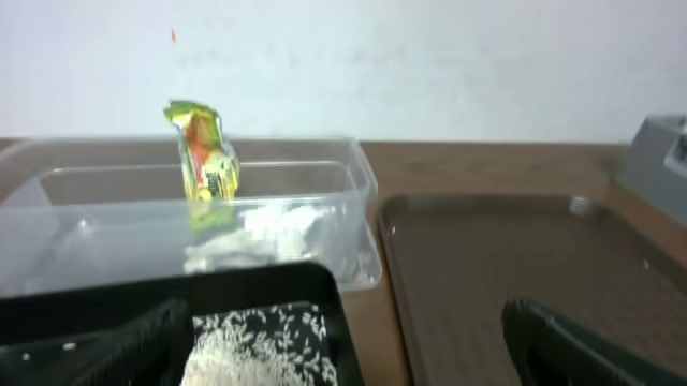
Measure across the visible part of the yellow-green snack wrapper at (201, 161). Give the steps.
Actual size ≈ 5.1 cm
Edges: (183, 166), (234, 154)
Size in pixels = sqrt((234 - 183)^2 + (166 - 154)^2) = 52 px
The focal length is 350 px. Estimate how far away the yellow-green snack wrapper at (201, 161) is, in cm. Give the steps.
Depth = focal length * actual size / size in pixels = 350 * 5.1 / 52 = 34.3 cm
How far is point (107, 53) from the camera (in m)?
0.514
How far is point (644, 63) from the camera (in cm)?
59.3
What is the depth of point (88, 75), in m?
0.527
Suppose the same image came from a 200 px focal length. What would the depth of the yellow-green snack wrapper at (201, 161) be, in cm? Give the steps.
Depth = focal length * actual size / size in pixels = 200 * 5.1 / 52 = 19.6 cm
